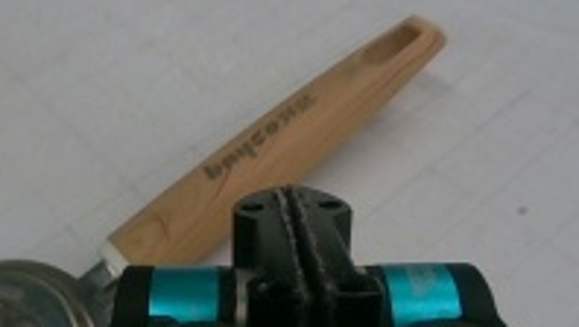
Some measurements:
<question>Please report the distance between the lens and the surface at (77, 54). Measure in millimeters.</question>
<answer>248 mm</answer>
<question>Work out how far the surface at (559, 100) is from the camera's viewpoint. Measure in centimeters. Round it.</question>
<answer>22 cm</answer>
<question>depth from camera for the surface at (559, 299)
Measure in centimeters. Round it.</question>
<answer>17 cm</answer>
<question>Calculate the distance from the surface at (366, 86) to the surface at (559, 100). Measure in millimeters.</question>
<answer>71 mm</answer>
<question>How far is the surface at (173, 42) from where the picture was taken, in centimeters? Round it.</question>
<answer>25 cm</answer>
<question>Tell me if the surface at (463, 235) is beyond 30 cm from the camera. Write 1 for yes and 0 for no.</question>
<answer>0</answer>
